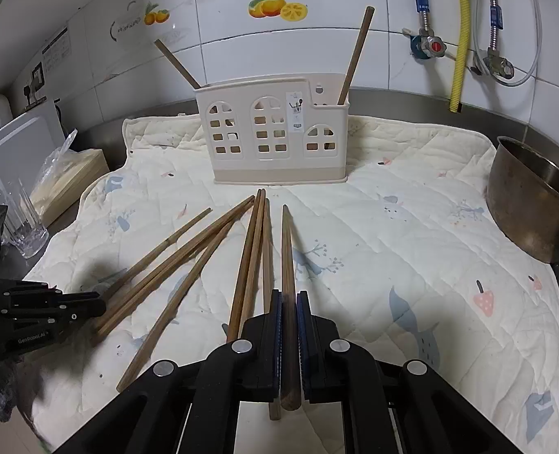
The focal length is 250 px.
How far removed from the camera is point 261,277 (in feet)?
0.710

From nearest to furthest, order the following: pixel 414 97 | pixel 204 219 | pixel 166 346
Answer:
pixel 166 346
pixel 204 219
pixel 414 97

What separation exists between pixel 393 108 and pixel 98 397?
0.525 meters

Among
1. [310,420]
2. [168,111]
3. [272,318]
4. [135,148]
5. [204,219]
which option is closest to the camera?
[272,318]

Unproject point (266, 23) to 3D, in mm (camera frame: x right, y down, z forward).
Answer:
(-24, -348, 324)

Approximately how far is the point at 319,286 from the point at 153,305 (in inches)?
5.82

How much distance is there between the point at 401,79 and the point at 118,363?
1.742 feet

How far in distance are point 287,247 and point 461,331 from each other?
16.6 cm

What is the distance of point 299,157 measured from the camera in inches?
12.42

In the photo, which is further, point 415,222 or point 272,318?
point 415,222

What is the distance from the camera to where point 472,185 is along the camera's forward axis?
0.308 meters

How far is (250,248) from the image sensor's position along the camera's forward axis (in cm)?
23.8

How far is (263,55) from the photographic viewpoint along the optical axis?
36.5cm

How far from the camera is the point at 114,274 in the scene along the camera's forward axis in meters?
0.233

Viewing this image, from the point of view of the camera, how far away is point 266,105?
0.897ft

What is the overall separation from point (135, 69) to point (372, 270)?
588 millimetres

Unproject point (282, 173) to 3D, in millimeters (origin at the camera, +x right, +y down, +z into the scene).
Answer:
(4, -71, 331)

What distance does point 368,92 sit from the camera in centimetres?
35.5

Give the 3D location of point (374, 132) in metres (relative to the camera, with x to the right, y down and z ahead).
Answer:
(0.155, -0.158, 0.374)

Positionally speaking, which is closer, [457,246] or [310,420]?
[310,420]

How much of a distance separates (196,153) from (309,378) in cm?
45.8

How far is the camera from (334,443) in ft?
0.342

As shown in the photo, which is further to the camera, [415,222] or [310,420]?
[415,222]
